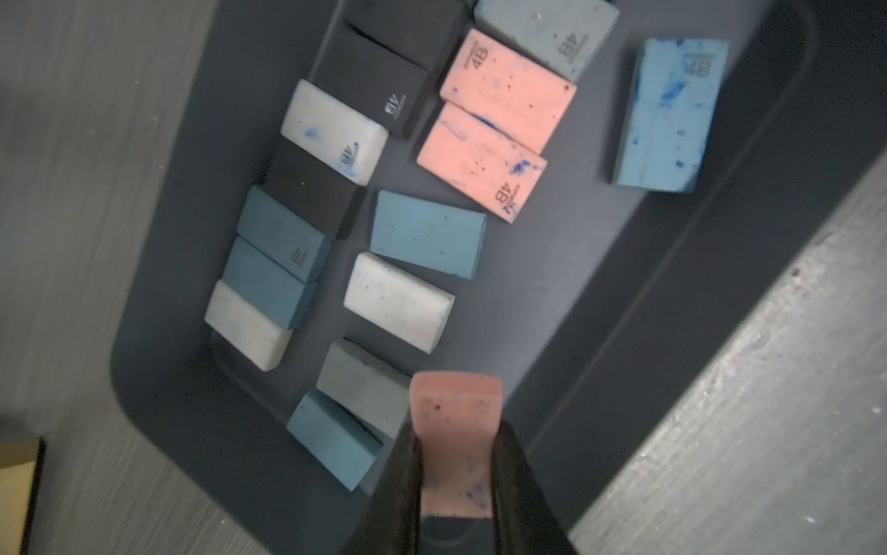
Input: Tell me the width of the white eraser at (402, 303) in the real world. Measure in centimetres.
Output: 2.6
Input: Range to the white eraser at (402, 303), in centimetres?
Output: 13.0
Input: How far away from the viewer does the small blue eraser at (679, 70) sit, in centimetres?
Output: 10.0
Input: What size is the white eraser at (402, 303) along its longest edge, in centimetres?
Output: 4.5
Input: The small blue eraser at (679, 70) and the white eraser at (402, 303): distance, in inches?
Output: 4.9
